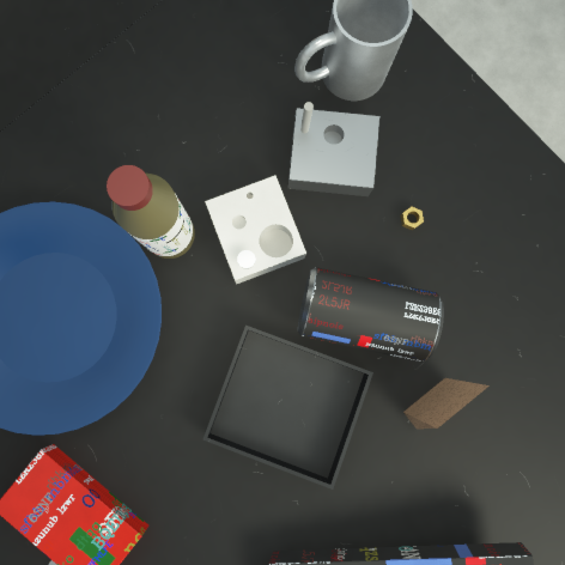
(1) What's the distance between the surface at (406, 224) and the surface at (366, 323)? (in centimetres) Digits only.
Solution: 12.6
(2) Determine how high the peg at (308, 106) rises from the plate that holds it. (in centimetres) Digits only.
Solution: 5.0
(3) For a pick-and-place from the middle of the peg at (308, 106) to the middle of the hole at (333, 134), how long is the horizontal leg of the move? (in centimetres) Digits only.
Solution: 2.9
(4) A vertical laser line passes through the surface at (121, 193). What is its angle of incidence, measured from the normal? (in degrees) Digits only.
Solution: 0
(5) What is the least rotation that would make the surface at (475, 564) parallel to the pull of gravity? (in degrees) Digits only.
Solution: 81
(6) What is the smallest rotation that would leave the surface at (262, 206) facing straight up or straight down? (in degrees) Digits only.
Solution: 0
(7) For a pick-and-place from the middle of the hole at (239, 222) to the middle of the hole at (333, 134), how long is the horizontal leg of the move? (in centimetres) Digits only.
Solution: 12.7
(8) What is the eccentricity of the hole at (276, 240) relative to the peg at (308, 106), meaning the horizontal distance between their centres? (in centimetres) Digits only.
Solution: 11.5
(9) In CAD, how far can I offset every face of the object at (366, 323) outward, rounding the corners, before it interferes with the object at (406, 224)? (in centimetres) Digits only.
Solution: 6.6
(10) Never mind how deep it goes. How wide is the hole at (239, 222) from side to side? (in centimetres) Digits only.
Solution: 1.4
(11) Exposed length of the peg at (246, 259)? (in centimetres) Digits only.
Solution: 0.9
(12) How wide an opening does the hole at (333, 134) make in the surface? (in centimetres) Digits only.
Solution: 2.0
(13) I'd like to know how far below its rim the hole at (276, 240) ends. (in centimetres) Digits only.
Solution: 2.2
